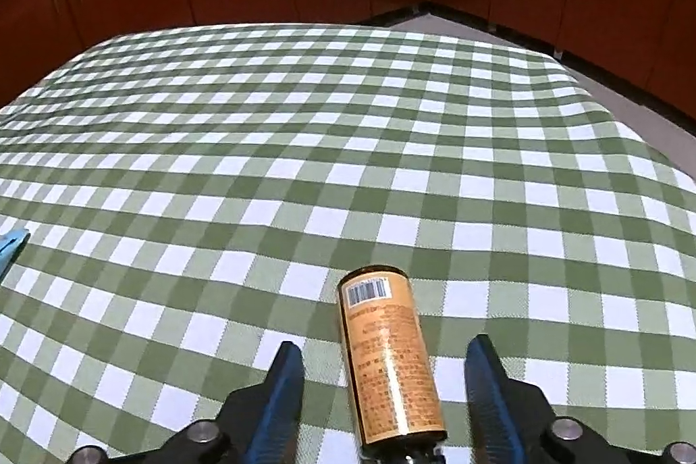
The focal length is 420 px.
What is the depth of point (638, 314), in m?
0.128
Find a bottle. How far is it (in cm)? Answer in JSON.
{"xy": [390, 381], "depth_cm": 10.1}
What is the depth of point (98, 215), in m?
0.169
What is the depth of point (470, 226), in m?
0.157
